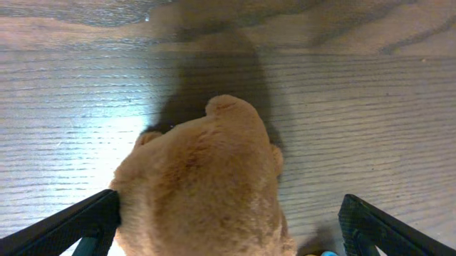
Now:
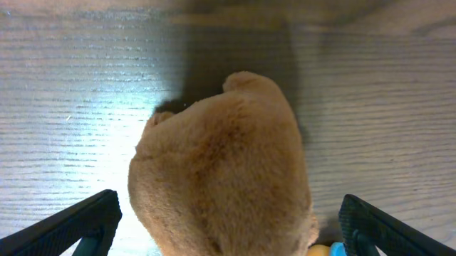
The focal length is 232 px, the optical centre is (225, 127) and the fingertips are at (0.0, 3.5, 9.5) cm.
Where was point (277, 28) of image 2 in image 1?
[255, 52]
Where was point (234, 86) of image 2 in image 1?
[214, 110]
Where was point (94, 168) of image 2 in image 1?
[85, 191]
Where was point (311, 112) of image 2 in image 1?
[292, 128]
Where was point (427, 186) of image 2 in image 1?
[408, 192]
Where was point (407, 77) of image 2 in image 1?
[378, 92]
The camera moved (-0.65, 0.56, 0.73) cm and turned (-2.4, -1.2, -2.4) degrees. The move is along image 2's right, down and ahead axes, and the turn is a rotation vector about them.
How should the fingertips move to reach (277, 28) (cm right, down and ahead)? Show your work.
Match in image 1: (255, 52)
Lens distortion: small
With the camera's turn undone = (255, 52) rotated by (2.4, 1.2, 2.4) degrees = (264, 42)
Shift in y = 42 - 28 = 14 px
Pixels from centre = 42 - 127 = -85 px
Depth = (focal length · move down - pixels from centre · move ahead) / shift = (232 · 0.56 - (-85) · 0.73) / 14 = (129.92 - (-62.05)) / 14 = 191.97 / 14 = 13.7 cm
Right of the camera = (x - centre x) · depth / focal length = (277 - 225) · 13.7 / 232 = 3.1 cm
Down from the camera = (y - centre y) · depth / focal length = (28 - 127) · 13.7 / 232 = -5.8 cm
From the fingertips = (right, down, depth) - fingertips = (3.1, -5.8, 13.7) - (0.0, 3.5, 9.5) = (3.1, -9.3, 4.2) cm
Between the fingers? no
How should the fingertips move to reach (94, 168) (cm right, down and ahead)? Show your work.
Match in image 1: (85, 191)
Lens distortion: small
With the camera's turn undone = (85, 191) rotated by (2.4, 1.2, 2.4) degrees = (91, 174)
Shift in y = 174 - 168 = 6 px, too small to triangulate
Depth by eye ≈ 15.7 cm
Right of the camera ≈ -9.0 cm
Down from the camera ≈ 2.9 cm
From the fingertips = (right, down, depth) - fingertips = (-9.0, 2.9, 15.7) - (0.0, 3.5, 9.5) = (-9.0, -0.6, 6.2) cm
Between the fingers? no
